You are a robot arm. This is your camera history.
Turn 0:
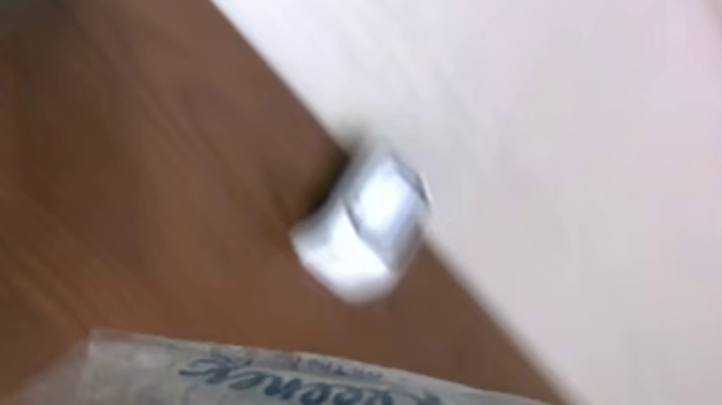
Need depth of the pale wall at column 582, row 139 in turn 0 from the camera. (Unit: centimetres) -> 61.6
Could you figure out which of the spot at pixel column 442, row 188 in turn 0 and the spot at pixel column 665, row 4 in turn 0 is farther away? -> spot at pixel column 442, row 188 in turn 0
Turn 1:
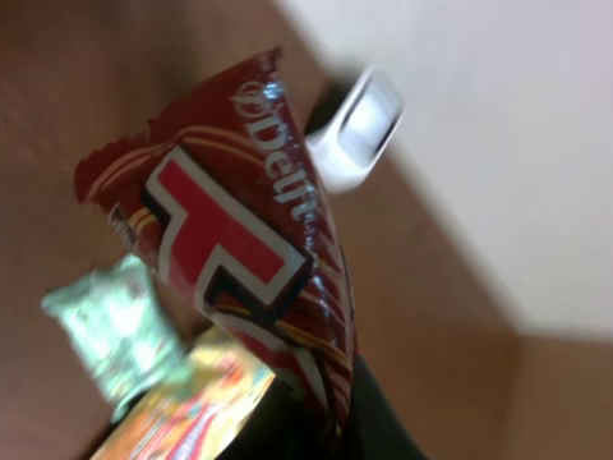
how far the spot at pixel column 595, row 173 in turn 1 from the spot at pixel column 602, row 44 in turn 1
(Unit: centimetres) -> 20.8
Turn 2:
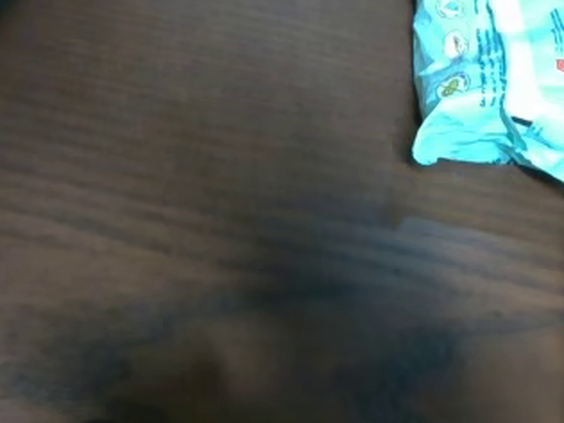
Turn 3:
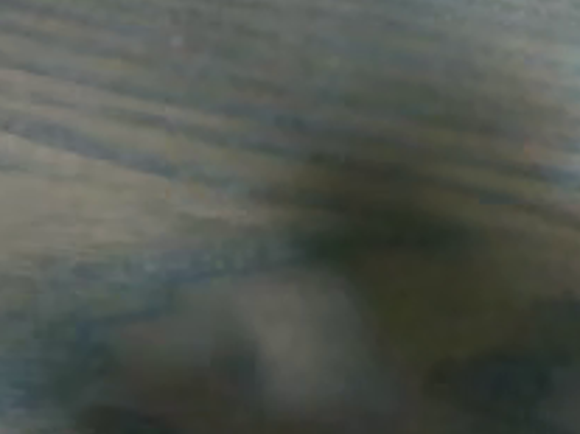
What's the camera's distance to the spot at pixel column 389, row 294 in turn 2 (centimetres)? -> 19.7
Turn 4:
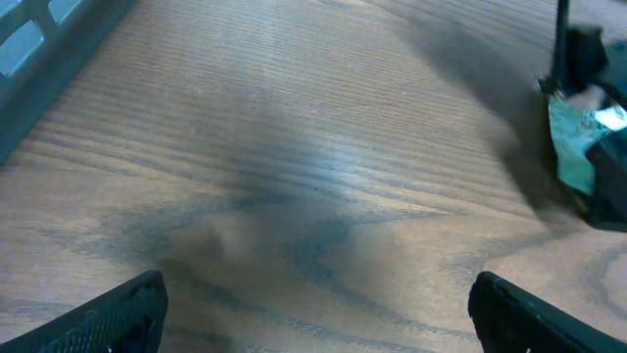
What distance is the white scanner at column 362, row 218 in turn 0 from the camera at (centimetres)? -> 63.0
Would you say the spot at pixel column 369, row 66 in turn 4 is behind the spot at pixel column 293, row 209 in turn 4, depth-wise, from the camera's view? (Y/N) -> Y.
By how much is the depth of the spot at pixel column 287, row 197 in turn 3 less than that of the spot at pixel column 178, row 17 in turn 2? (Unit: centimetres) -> 4.1
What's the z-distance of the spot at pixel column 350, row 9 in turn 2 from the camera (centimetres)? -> 25.3
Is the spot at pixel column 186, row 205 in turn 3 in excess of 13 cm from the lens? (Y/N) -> Y.
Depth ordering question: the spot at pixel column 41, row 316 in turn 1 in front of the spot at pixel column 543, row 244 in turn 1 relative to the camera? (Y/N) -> Y.
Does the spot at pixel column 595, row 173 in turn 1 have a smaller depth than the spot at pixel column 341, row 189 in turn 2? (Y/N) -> N.
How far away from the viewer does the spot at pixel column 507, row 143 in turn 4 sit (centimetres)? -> 26.2
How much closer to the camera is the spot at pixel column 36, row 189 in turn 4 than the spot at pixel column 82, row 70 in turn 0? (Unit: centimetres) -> 34.0
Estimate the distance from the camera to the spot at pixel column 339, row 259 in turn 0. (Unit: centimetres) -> 61.0
